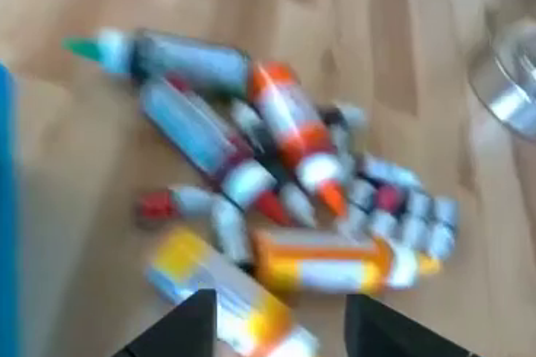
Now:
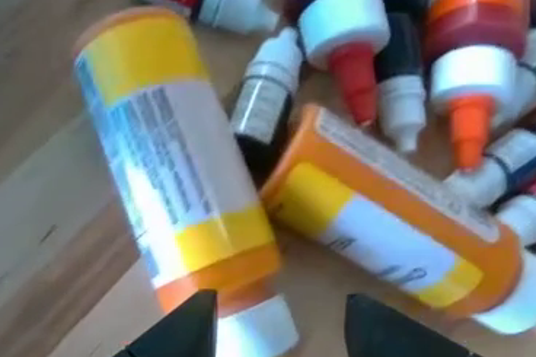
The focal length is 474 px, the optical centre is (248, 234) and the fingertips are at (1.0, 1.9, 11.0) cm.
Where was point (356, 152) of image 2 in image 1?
[294, 242]
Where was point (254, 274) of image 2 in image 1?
[282, 324]
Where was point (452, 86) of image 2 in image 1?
[314, 184]
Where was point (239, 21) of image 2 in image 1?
[196, 205]
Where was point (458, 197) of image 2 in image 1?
[347, 235]
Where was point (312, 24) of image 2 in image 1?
[232, 190]
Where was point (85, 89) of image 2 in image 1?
[161, 284]
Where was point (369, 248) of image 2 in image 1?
[323, 281]
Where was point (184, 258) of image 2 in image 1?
[254, 334]
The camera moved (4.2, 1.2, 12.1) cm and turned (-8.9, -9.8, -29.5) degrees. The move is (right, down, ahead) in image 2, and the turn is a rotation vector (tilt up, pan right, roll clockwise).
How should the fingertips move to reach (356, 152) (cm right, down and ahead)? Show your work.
Match in image 1: (294, 242)
Lens distortion: small
Corrected for the turn = (294, 242) rotated by (8.9, 9.8, 29.5) degrees = (384, 214)
Disparity in y = 214 − 152 = 62 px
Pixels from centre = 214 − 234 = -20 px
Depth = (focal length × move down − pixels from centre × move ahead) / disparity = (474 × 1.2 − (-20) × 12.1) / 62 = (568.8 − (-242)) / 62 = 810.8 / 62 = 13.1 cm
Right of the camera = (x − centre x) × depth / focal length = (356 − 248) × 13.1 / 474 = 3.0 cm
Down from the camera = (y − centre y) × depth / focal length = (152 − 234) × 13.1 / 474 = -2.3 cm
Offset = (right, down, depth) − fingertips = (3.0, -2.3, 13.1) − (1.0, 1.9, 11.0) = (2.0, -4.2, 2.1) cm
Would the fingertips close on that exact spot? no
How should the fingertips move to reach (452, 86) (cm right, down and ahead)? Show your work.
Match in image 1: (314, 184)
Lens distortion: small
Corrected for the turn = (314, 184) rotated by (8.9, 9.8, 29.5) degrees = (435, 171)
Disparity in y = 171 − 86 = 85 px
Pixels from centre = 171 − 234 = -63 px
Depth = (focal length × move down − pixels from centre × move ahead) / disparity = (474 × 1.2 − (-63) × 12.1) / 85 = (568.8 − (-762.3)) / 85 = 1331.1 / 85 = 15.7 cm
Right of the camera = (x − centre x) × depth / focal length = (452 − 248) × 15.7 / 474 = 6.8 cm
Down from the camera = (y − centre y) × depth / focal length = (86 − 234) × 15.7 / 474 = -4.9 cm
Offset = (right, down, depth) − fingertips = (6.8, -4.9, 15.7) − (1.0, 1.9, 11.0) = (5.8, -6.8, 4.7) cm
Would the fingertips close on that exact spot? no
